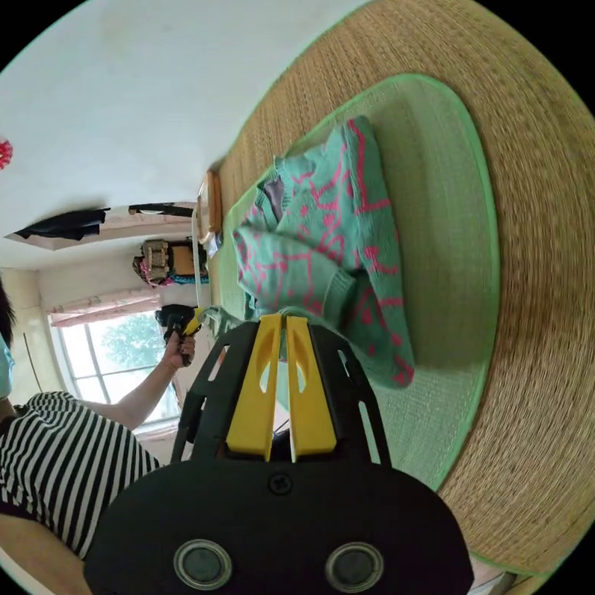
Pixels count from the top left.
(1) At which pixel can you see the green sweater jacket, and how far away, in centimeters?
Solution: (327, 257), 35.4 centimetres
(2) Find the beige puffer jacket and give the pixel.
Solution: I can't answer that: there isn't a beige puffer jacket in the photo.
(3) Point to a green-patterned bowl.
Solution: I'd need a view that shows the green-patterned bowl, and this one doesn't.
